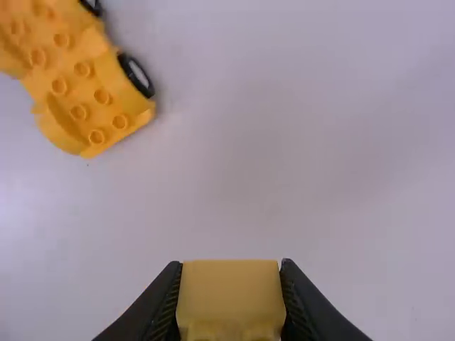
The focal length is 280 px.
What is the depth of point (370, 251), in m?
0.195
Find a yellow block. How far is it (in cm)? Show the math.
Pixel: (229, 298)
Endpoints: (178, 300), (282, 300)
Size in pixels = 282 − 178 = 104 px
Actual size ≈ 3.1 cm
Distance from the camera = focal length × actual size ÷ size in pixels = 280 × 3.1 ÷ 104 = 8.3 cm
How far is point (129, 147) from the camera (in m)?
0.174
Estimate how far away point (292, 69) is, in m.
0.158
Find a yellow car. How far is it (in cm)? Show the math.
Pixel: (90, 90)
Endpoints: (28, 91), (108, 38)
Size in pixels = √((108 − 28)² + (91 − 38)²) = 96 px
Actual size ≈ 5.1 cm
Distance from the camera = focal length × actual size ÷ size in pixels = 280 × 5.1 ÷ 96 = 14.9 cm
